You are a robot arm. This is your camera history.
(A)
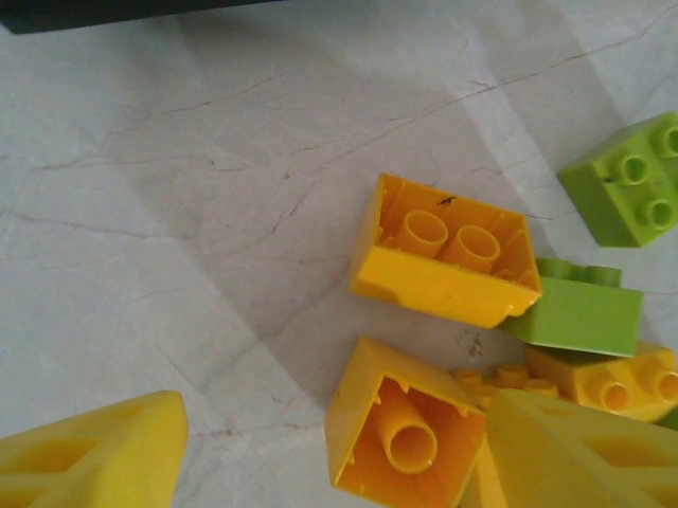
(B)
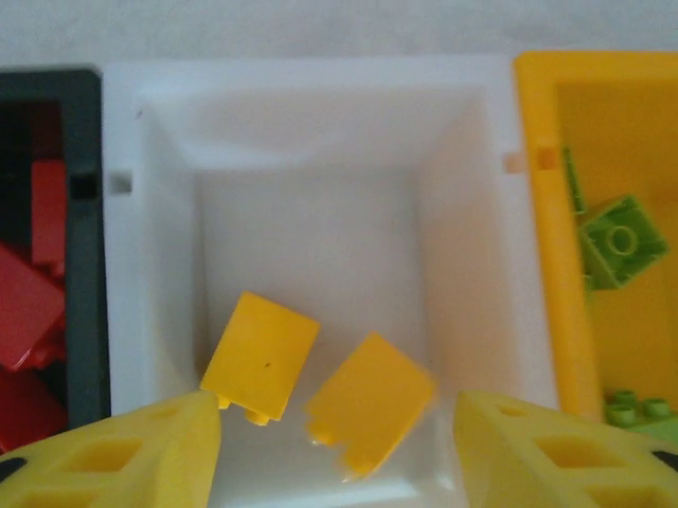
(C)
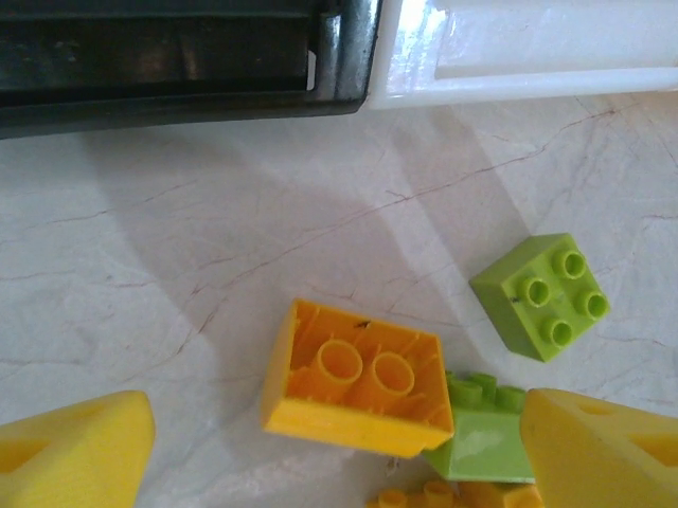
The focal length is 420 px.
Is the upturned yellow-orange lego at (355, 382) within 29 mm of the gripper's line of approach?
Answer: yes
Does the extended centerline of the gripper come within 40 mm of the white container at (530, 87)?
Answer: no
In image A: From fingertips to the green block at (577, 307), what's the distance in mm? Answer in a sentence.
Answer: It's 74 mm.
